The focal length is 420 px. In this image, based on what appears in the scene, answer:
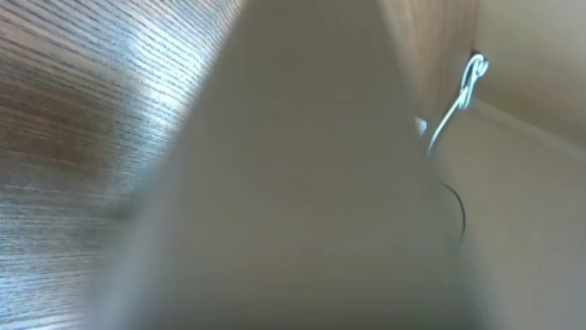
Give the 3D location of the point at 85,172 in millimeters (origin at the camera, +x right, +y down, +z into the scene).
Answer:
(-97, 3, 203)

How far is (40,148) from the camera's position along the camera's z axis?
17.8 cm

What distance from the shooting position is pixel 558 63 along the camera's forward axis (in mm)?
679

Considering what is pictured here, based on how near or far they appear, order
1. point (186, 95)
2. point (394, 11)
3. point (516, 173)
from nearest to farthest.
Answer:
1. point (186, 95)
2. point (394, 11)
3. point (516, 173)

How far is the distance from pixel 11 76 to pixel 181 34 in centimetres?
7.6

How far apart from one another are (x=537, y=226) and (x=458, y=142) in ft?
0.826

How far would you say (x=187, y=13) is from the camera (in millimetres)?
201

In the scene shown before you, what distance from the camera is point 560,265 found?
0.869 m

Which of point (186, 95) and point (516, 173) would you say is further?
point (516, 173)

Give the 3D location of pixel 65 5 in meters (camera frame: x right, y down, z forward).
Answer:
(-0.083, -0.058, 0.155)

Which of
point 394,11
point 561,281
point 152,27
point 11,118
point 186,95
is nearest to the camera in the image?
point 11,118

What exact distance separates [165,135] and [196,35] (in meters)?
0.057

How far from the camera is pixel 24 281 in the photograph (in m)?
0.209

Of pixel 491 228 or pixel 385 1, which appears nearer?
pixel 385 1

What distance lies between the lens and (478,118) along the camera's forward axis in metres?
0.982

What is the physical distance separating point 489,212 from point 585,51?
1.390 ft

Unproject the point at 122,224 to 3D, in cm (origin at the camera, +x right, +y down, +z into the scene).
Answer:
(-9.0, 3.1, 22.9)

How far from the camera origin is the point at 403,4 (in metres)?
0.406

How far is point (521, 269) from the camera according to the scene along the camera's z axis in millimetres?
886

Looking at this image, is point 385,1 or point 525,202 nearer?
point 385,1

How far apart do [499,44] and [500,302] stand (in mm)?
536

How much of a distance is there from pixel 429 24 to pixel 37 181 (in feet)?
1.497

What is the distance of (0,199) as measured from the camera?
0.578ft
